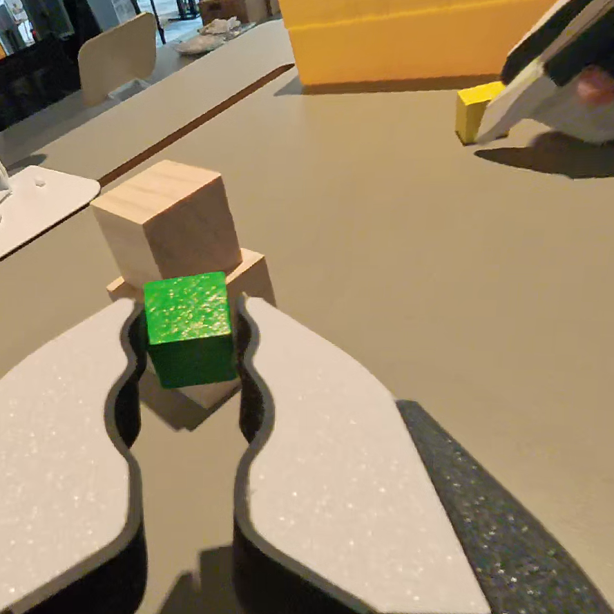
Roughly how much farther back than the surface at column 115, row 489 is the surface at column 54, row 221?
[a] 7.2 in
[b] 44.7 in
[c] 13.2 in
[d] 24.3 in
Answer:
c
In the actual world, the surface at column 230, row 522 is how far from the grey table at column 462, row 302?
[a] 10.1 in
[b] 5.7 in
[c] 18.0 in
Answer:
b
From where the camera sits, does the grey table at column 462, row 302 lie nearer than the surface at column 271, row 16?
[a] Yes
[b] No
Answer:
a
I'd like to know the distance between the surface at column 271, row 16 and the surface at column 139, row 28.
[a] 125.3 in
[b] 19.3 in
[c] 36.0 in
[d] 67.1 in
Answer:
c
